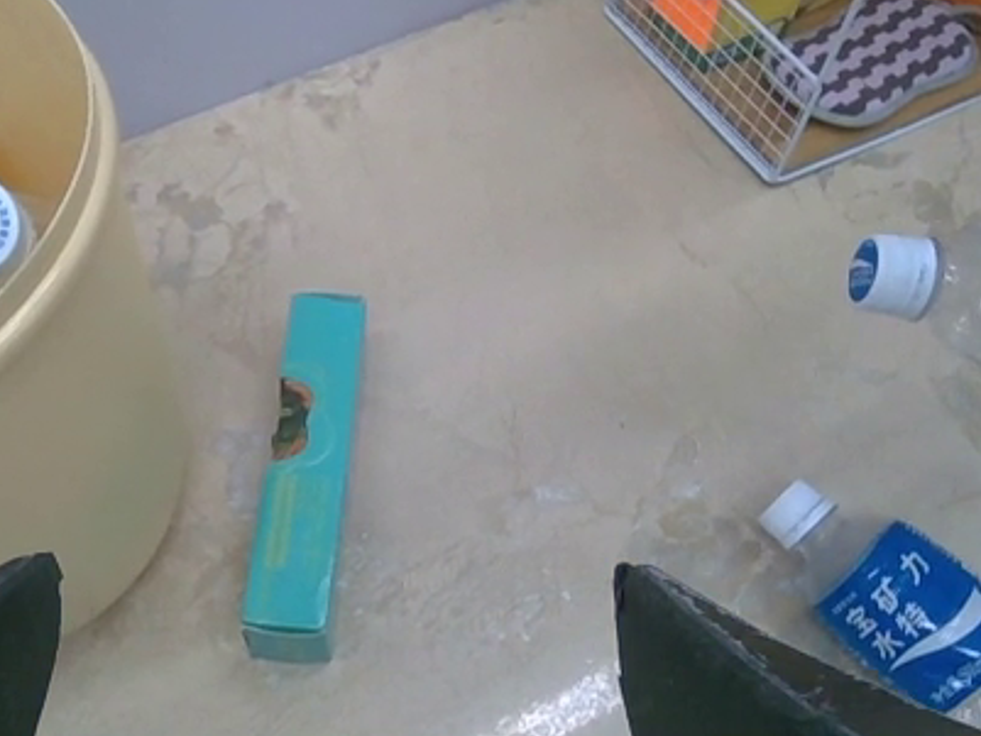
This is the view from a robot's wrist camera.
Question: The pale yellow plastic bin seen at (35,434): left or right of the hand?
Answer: left

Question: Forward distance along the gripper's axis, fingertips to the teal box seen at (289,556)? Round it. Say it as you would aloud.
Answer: seventeen centimetres

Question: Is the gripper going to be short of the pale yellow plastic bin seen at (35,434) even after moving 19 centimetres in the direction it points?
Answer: nope

